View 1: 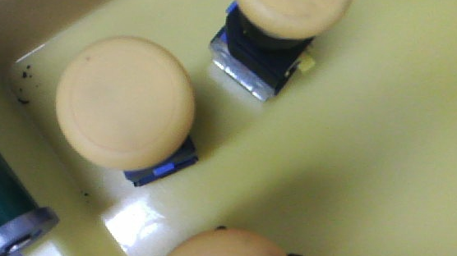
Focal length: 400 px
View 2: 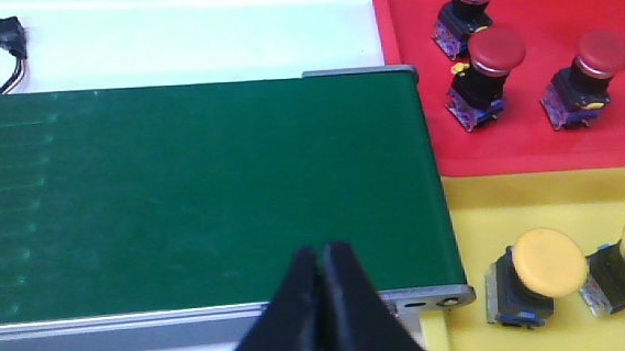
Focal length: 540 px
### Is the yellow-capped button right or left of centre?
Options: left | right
right

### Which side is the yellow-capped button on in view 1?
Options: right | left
left

